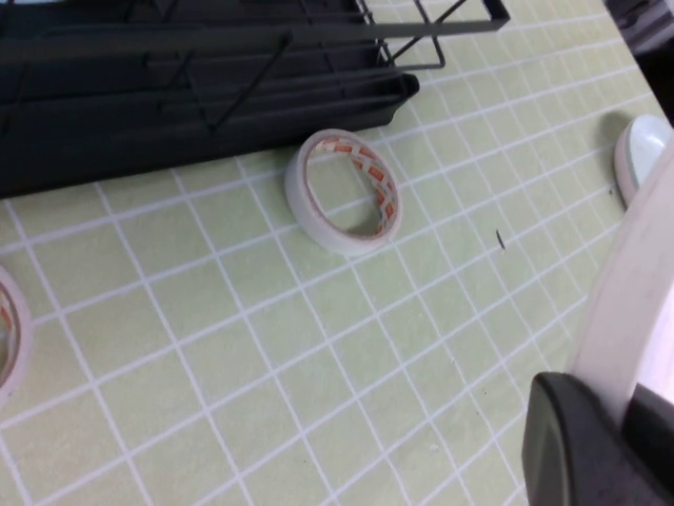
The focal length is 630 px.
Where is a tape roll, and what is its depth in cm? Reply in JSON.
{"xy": [326, 141], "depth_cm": 46.3}
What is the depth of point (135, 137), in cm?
36.0
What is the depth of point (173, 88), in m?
0.39
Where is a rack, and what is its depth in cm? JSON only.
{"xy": [118, 89], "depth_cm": 37.2}
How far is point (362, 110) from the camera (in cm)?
48.6
